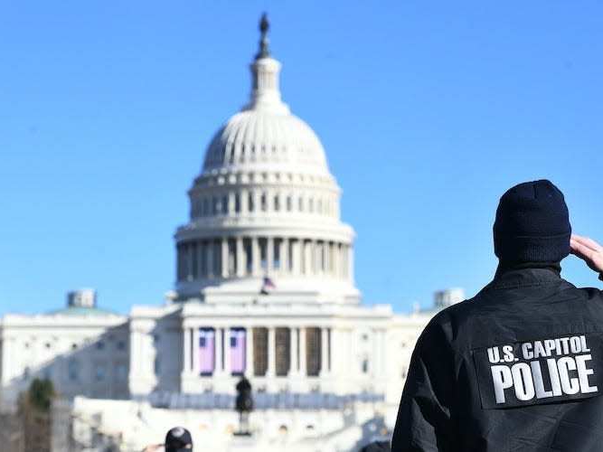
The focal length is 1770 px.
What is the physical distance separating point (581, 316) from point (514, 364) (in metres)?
0.37

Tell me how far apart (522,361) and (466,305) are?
1.15ft

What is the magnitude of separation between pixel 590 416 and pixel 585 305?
0.46m

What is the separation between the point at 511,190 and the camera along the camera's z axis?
22.7 ft

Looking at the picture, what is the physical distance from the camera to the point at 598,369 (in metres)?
6.52

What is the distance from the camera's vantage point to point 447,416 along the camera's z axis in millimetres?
6618

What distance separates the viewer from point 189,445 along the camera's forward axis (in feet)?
44.0

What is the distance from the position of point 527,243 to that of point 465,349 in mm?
584

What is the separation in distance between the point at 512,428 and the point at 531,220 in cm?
88

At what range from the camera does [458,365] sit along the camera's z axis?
6.62 metres

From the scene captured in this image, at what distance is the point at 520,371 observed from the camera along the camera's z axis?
21.2ft

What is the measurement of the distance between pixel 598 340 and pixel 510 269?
0.56m

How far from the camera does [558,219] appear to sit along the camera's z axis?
274 inches

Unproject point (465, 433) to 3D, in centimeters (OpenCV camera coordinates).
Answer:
(61, 77, 657)

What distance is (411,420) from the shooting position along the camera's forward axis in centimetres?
656

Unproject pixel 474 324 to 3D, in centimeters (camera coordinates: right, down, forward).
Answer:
(65, 37, 667)

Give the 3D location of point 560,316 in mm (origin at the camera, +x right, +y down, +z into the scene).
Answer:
(970, 341, 6672)

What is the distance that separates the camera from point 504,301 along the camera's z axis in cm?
682
